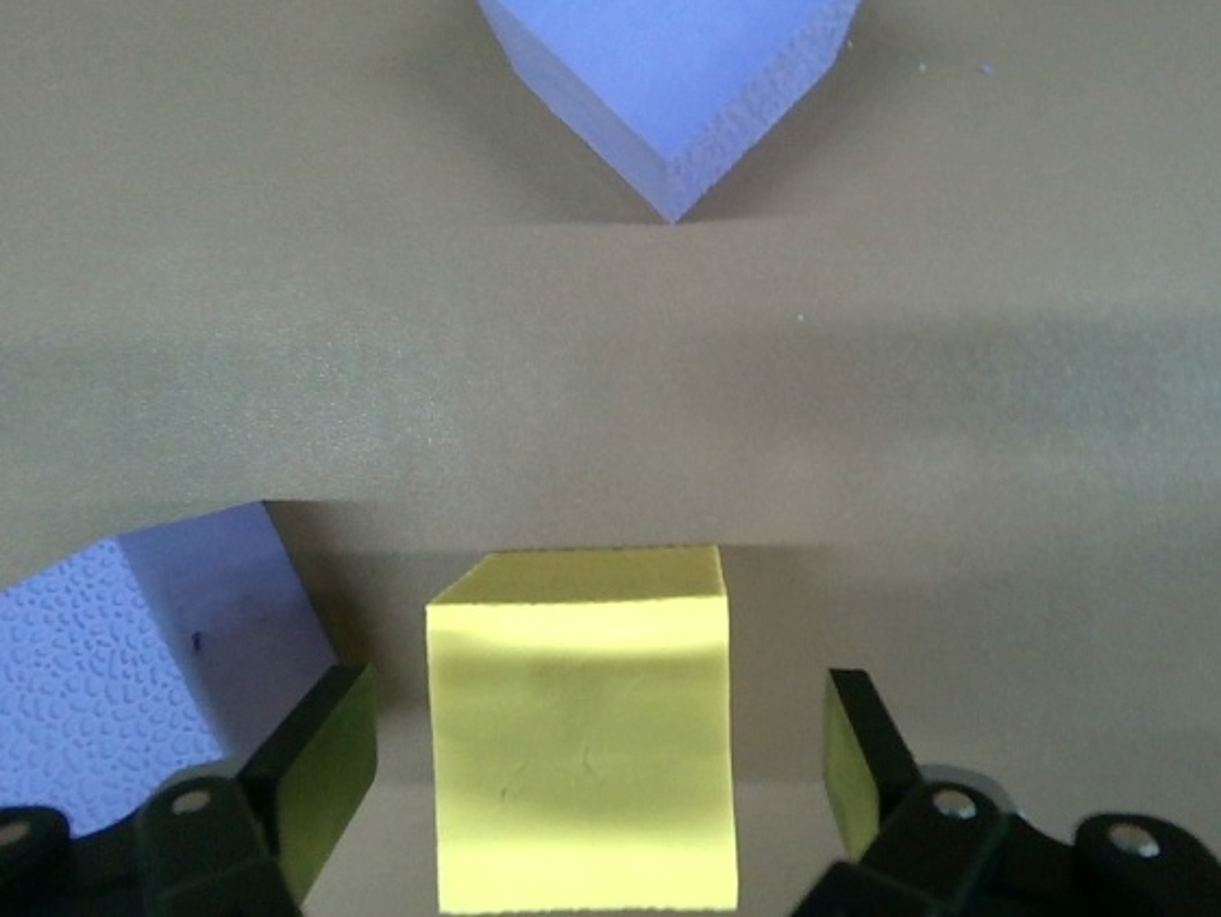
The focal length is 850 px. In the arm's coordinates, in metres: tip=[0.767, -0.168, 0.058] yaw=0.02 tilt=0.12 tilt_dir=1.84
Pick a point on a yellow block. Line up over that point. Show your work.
Yellow block: at (582, 735)
Spot straight below the gripper: (598, 722)
Gap right in the picture ≈ -0.003 m
Gap up in the picture ≈ -0.002 m
Picture right, in the arm's axes = (cos(yaw), sin(yaw)) = (cos(0.02), sin(0.02)) = (1.000, 0.020)
Picture up, in the arm's axes = (-sin(yaw), cos(yaw)) = (-0.020, 1.000)
Move = gap right × picture right + gap up × picture up = -0.003 × (1.000, 0.020) + (-0.002) × (-0.020, 1.000) = (-0.003, -0.002) m
Target = tip + move = (0.767, -0.168) + (-0.003, -0.002) = (0.764, -0.170) m
Length of the move = √((-0.003)² + (-0.002)²) = 0.004 m
Lined up before the move (within 0.02 m)? 0.004 < 0.02, so yes
